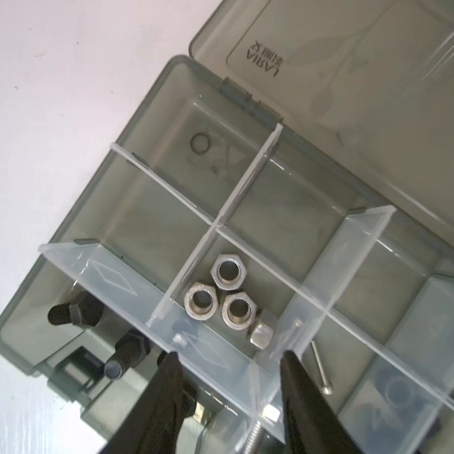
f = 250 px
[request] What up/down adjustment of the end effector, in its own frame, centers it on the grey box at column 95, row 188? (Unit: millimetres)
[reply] Move 36 millimetres up.
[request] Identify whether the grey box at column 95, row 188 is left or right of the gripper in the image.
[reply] It's left for the grey box at column 95, row 188.
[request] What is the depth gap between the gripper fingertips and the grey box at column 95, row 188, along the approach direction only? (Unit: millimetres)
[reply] 82 millimetres in the pointing direction.
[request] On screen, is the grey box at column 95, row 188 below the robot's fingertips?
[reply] No.
